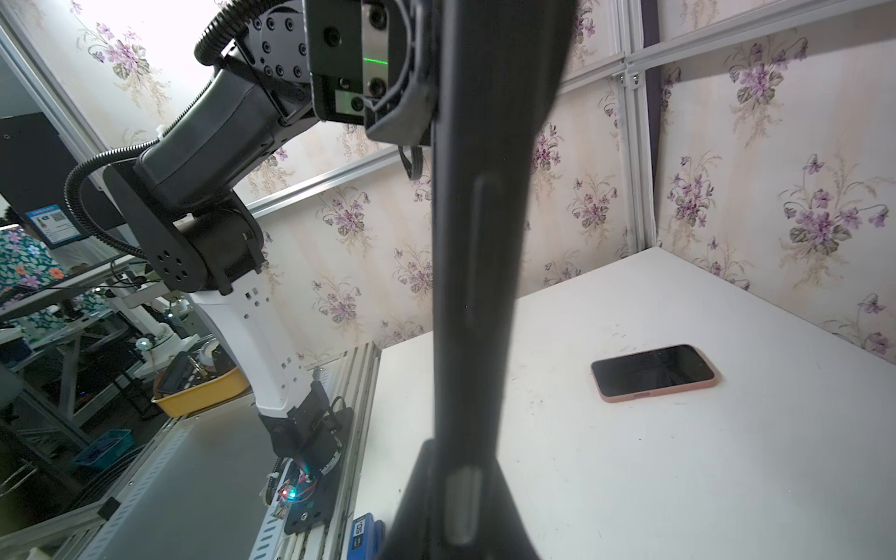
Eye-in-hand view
Q: Does the pink case seen at (654,371) have a width larger than 2 inches?
A: Yep
Q: Estimate depth: the pink case seen at (654,371). Roughly is fine.
A: 18 inches
